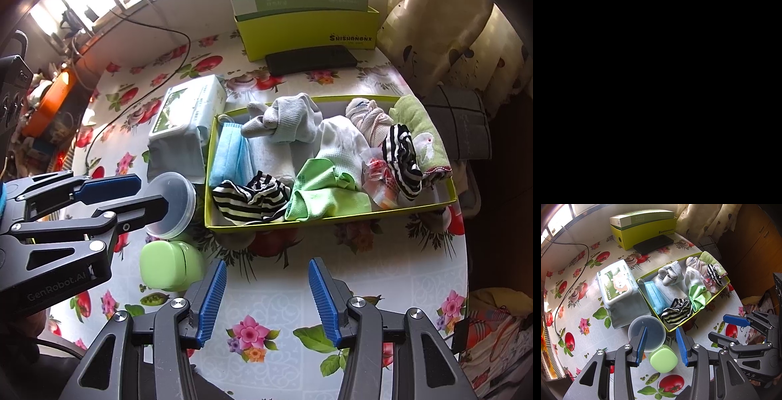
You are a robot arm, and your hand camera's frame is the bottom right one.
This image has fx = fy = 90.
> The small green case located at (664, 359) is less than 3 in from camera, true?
No.
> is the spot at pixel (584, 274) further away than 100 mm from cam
Yes.
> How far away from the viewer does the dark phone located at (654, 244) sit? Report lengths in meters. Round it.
It's 0.31 m away.
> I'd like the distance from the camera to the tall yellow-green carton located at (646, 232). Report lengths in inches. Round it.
Approximately 11 in.
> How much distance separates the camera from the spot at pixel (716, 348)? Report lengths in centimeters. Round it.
22 cm or so.
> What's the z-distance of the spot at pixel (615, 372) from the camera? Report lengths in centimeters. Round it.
The depth is 5 cm.
